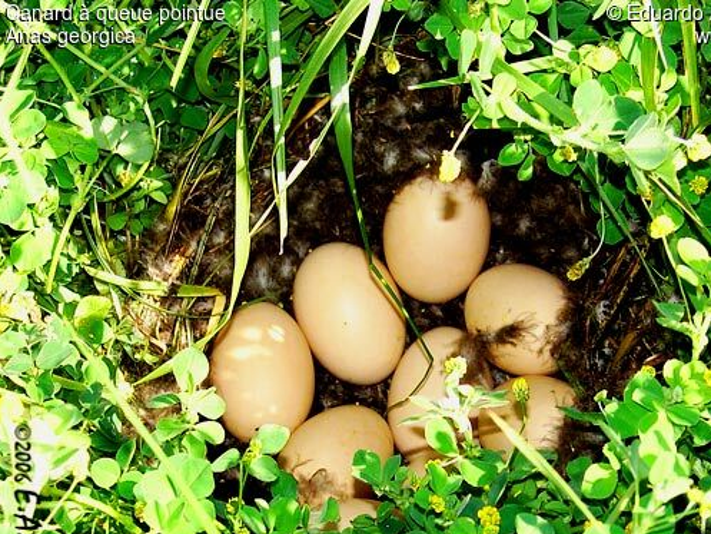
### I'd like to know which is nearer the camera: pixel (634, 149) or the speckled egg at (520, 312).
Pixel (634, 149)

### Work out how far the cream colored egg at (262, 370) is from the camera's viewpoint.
~0.595 m

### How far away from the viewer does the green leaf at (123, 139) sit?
~0.548 m

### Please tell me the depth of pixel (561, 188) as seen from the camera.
~0.593 m

